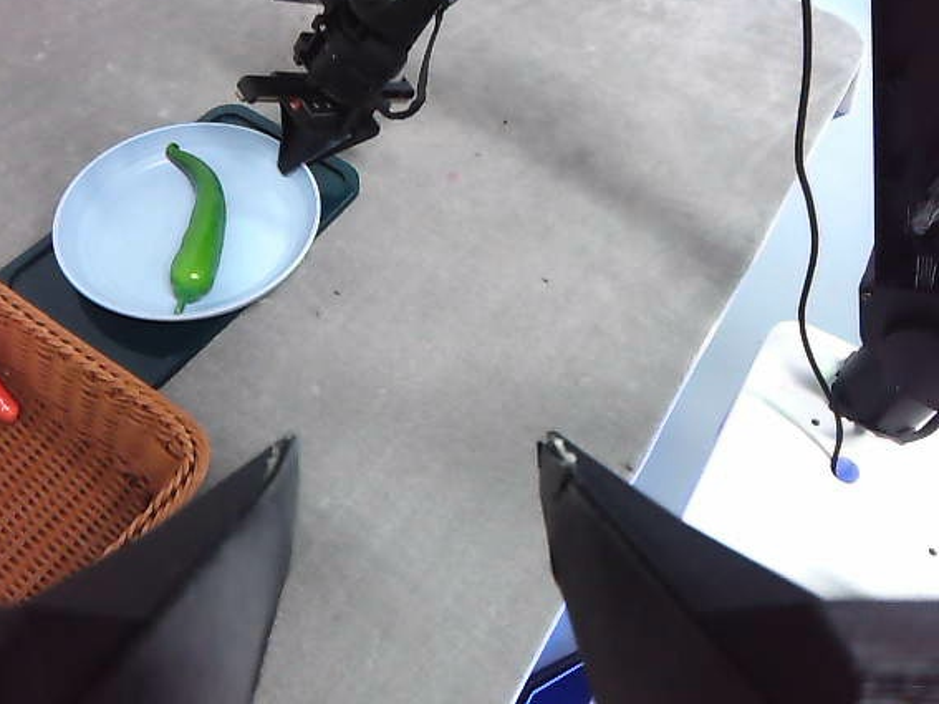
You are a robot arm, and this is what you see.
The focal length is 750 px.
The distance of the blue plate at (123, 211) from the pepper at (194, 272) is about 108 mm.
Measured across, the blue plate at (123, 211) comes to 202 mm.
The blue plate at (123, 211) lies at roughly 617 mm from the camera.
